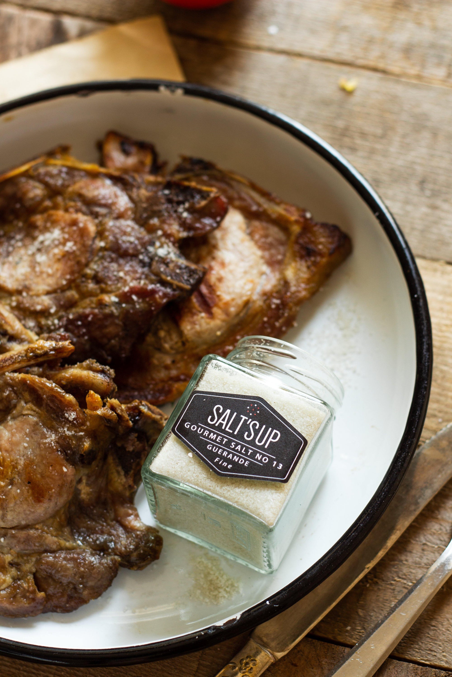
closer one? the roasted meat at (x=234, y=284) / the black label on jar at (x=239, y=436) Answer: The black label on jar
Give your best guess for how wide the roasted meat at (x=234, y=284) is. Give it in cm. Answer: Approx. 10.7 cm
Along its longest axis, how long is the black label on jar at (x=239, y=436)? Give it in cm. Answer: Approx. 4.4 cm
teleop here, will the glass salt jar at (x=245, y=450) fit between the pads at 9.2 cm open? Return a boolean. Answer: True
